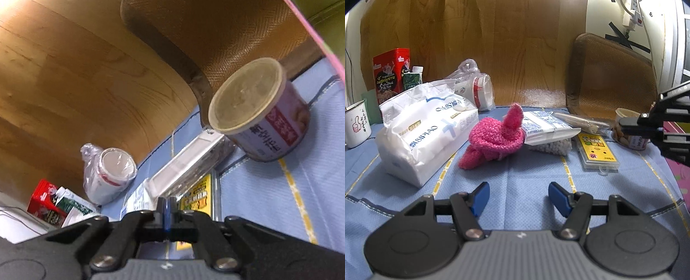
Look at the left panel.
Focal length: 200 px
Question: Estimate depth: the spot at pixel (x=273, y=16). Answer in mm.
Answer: 271 millimeters

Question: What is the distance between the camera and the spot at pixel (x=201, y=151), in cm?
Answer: 21.9 centimeters

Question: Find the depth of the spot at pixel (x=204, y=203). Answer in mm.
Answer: 196 millimeters

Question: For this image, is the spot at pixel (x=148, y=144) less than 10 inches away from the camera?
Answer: no

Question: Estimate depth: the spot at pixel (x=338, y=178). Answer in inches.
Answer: 4.3 inches

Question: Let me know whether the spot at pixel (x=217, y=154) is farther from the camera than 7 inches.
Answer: yes

